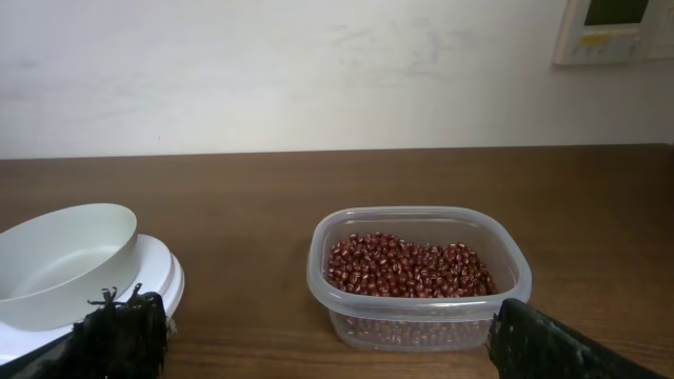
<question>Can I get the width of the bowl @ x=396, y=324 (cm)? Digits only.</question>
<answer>15.5</answer>
